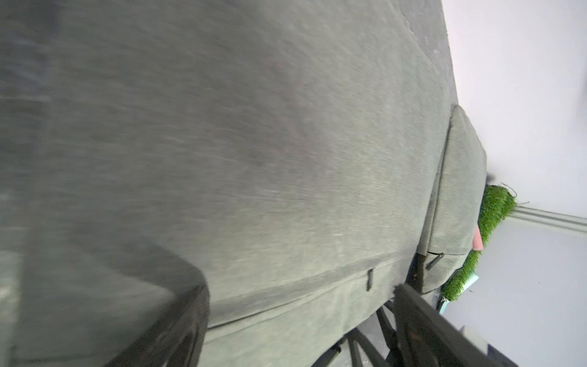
Is the spot at pixel [202, 141] less than 20 centimetres out from the lens?
yes

Is the spot at pixel [396, 214] less than 50 centimetres out from the lens?
yes

Is the spot at pixel [394, 287] less than 20 centimetres out from the lens?
no

Is the spot at pixel [67, 222] less than 3.1 centimetres out from the lens?
no

Is the spot at pixel [501, 102] less than 27 centimetres out from the lens?
no

